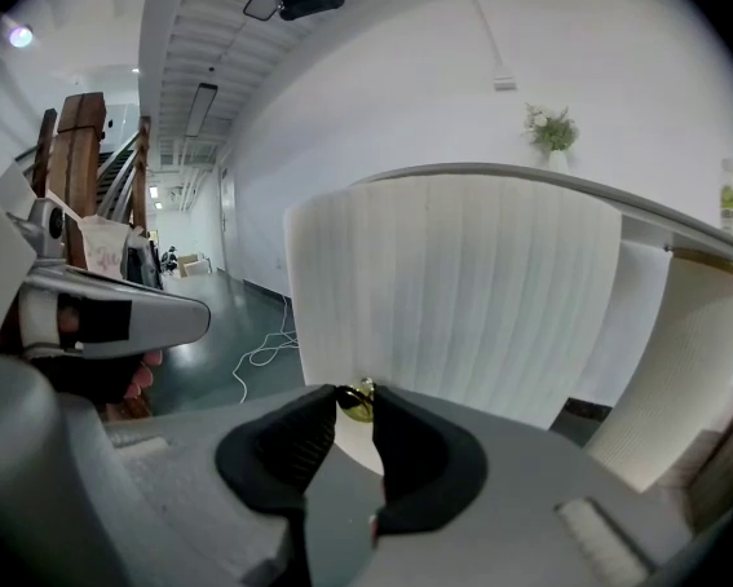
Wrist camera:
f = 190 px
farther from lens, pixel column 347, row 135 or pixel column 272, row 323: Pixel column 272, row 323
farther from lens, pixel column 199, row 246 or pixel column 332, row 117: Pixel column 199, row 246
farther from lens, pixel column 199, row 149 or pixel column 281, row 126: Pixel column 199, row 149
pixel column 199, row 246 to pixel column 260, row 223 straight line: 452 centimetres
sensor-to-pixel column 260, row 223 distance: 178 centimetres
